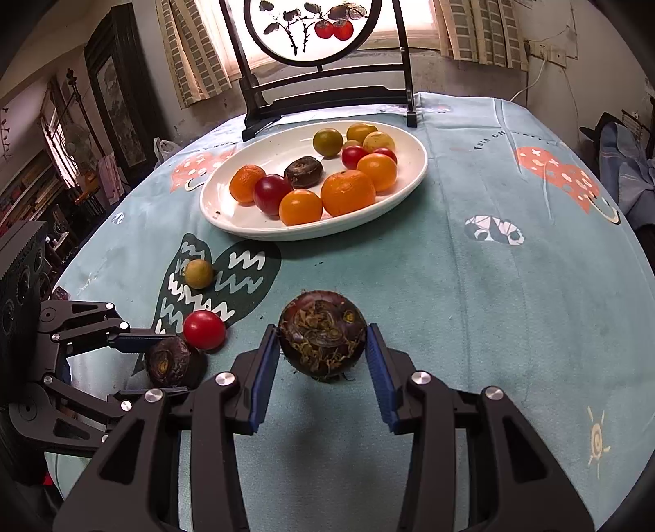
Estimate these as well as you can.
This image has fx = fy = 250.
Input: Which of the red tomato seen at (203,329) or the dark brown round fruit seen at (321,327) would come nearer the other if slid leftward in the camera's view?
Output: the dark brown round fruit
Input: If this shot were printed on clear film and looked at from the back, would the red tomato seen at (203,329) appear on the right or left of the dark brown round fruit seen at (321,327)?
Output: right
